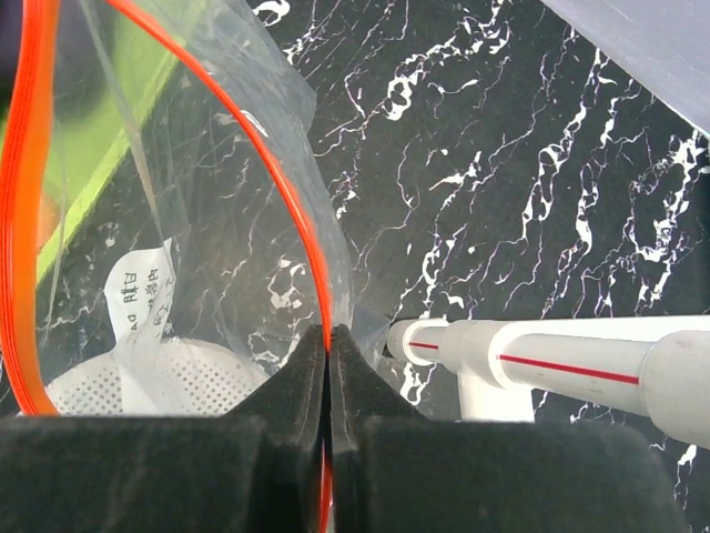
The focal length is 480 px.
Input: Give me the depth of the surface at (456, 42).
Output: It's about 0.450 m away.
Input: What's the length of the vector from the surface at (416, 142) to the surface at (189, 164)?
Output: I get 0.195 m.
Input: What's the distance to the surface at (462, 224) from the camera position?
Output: It's 0.433 m away.
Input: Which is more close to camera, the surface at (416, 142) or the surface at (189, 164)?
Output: That would be the surface at (189, 164).
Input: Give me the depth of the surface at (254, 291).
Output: Looks like 0.380 m.
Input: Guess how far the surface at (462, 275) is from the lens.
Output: Approximately 0.429 m.
